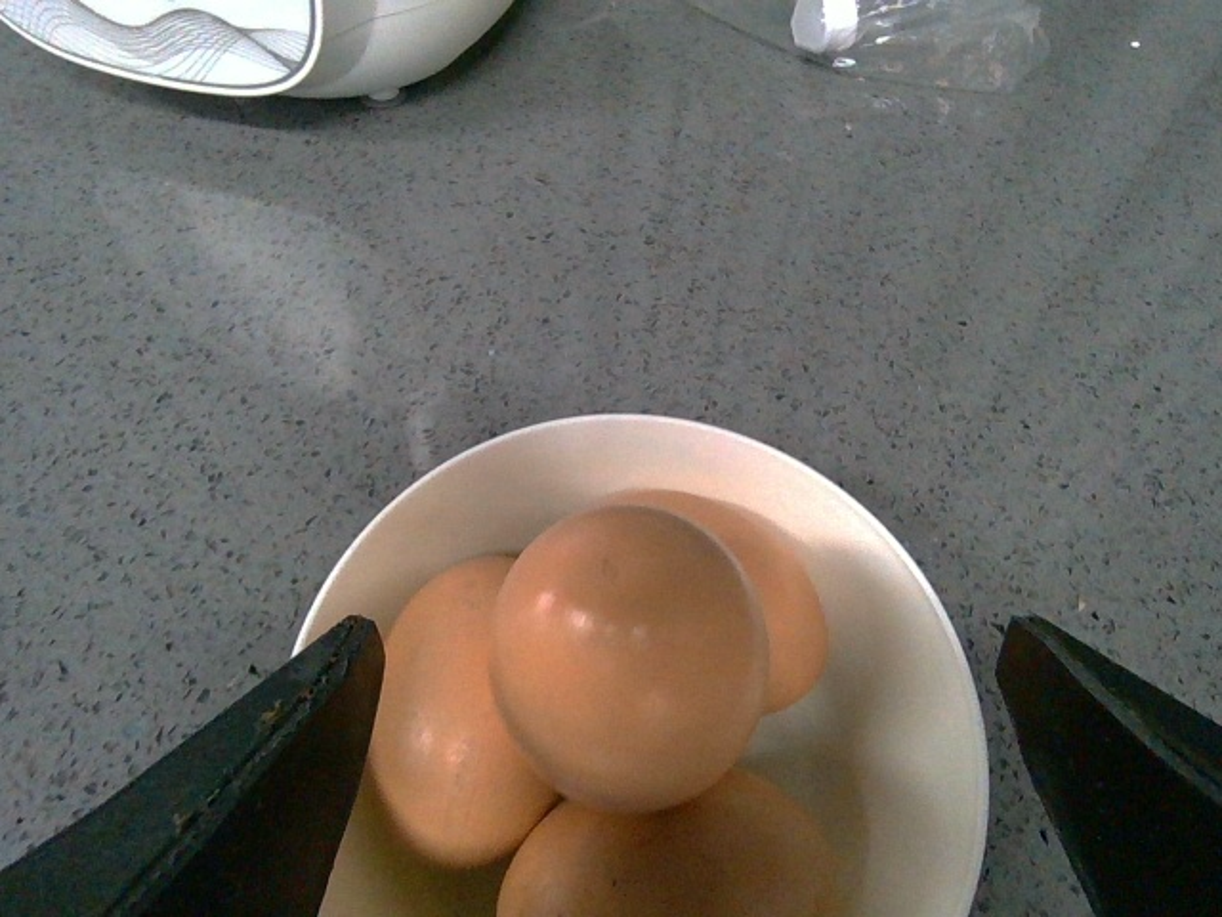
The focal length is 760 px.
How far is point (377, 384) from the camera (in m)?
0.22
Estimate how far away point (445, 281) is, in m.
0.25
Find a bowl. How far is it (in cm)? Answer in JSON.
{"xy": [881, 753], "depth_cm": 14.0}
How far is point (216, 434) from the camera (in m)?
0.21
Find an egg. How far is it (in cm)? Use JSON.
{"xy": [461, 793], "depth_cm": 12.3}
